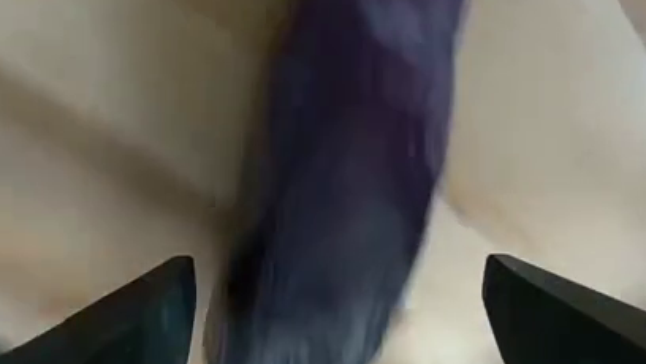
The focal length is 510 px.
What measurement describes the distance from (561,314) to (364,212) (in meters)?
0.041

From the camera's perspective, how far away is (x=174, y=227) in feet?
0.448

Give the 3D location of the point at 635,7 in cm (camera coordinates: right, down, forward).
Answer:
(6.2, -3.5, 10.5)

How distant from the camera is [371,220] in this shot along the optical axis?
10.8cm

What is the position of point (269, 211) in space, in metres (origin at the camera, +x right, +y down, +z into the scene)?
(-0.011, 0.006, 0.110)

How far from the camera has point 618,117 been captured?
123 millimetres

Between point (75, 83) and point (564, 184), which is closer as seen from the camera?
point (75, 83)

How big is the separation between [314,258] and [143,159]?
4.8 centimetres

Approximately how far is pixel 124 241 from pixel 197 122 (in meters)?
0.046

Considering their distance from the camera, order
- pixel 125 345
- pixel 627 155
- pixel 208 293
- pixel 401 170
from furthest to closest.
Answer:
1. pixel 208 293
2. pixel 627 155
3. pixel 401 170
4. pixel 125 345

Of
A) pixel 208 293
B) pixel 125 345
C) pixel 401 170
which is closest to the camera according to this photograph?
pixel 125 345

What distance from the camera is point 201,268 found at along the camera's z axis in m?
0.148

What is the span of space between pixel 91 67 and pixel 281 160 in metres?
0.044

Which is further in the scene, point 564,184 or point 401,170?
point 564,184

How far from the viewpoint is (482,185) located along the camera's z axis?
0.134 metres

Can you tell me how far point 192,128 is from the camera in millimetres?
116

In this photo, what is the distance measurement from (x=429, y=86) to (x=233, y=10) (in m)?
0.040

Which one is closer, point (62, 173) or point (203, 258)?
point (62, 173)

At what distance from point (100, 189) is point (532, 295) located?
0.100 m

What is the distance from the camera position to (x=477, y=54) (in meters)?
0.109

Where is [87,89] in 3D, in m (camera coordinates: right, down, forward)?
(-0.050, -0.020, 0.107)

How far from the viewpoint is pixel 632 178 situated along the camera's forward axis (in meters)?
0.137

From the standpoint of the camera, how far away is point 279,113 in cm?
10.2
